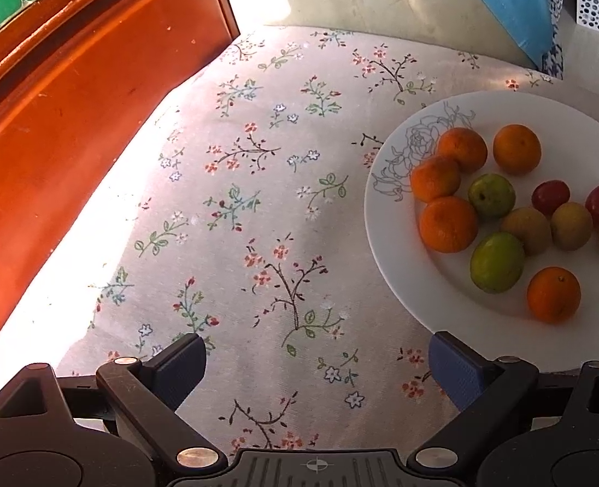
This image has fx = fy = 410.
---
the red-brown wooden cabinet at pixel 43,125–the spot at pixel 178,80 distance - 15.3 cm.
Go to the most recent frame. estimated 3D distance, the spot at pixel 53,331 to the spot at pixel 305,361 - 19.6 cm.
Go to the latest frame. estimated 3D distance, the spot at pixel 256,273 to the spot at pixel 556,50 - 38.1 cm.
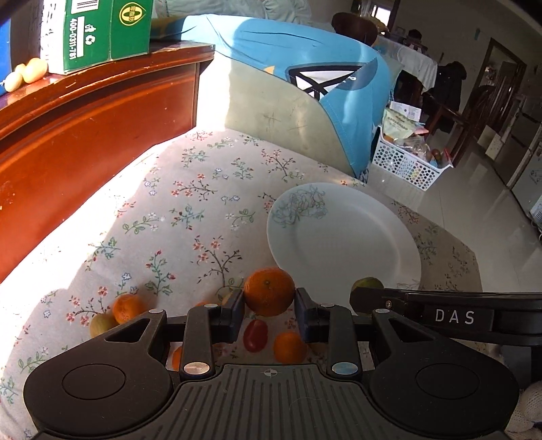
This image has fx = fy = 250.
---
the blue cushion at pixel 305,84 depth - 33.7 cm.
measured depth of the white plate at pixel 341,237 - 31.0 cm.
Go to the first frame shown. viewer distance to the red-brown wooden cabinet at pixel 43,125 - 27.1 cm.
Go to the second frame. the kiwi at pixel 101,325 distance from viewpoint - 16.5 cm.
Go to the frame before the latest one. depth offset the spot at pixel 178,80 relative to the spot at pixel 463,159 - 14.8 cm.
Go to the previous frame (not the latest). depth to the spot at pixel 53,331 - 26.5 cm.
